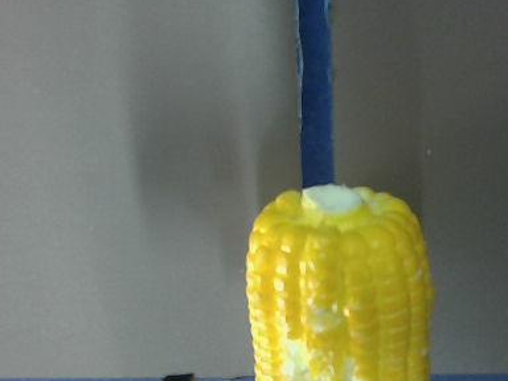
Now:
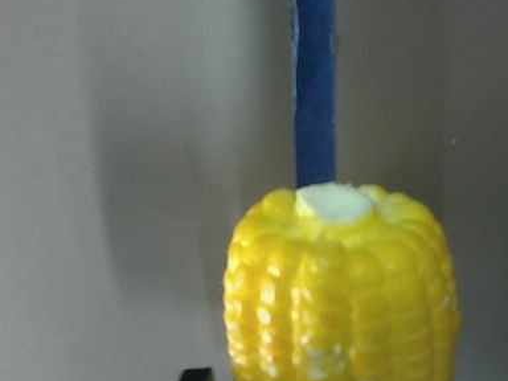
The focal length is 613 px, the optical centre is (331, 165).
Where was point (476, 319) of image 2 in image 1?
[453, 301]
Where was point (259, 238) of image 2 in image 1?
[274, 226]
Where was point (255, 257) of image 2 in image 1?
[271, 240]
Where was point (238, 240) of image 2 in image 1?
[257, 228]
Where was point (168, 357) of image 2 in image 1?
[195, 335]
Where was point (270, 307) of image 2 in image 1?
[283, 277]
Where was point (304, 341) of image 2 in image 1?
[310, 302]
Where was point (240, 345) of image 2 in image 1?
[259, 311]
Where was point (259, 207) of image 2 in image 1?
[273, 204]
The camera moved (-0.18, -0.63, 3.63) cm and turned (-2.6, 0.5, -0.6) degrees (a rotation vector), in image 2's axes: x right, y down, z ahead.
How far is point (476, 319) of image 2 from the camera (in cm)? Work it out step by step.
Same point in image 1: (453, 301)
Lens distortion: small
With the camera's turn undone = (453, 301) rotated by (2.6, -0.5, 0.6) degrees = (445, 273)
Parallax in y = 273 − 319 = -46 px
Pixels from centre = 273 − 165 = 108 px
Depth = (focal length × move down − pixels from centre × move ahead) ÷ parallax = (613 × (-0.63) − 108 × 3.63) ÷ (-46) = (-386.19 − 392.04) ÷ (-46) = -778.23 ÷ (-46) = 16.9 cm
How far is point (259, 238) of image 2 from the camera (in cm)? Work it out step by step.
Same point in image 1: (274, 226)
Lens distortion: small
With the camera's turn undone = (274, 226) rotated by (2.6, -0.5, 0.6) degrees = (268, 197)
Parallax in y = 197 − 238 = -41 px
Pixels from centre = 197 − 165 = 32 px
Depth = (focal length × move down − pixels from centre × move ahead) ÷ parallax = (613 × (-0.63) − 32 × 3.63) ÷ (-41) = (-386.19 − 116.16) ÷ (-41) = -502.35 ÷ (-41) = 12.3 cm
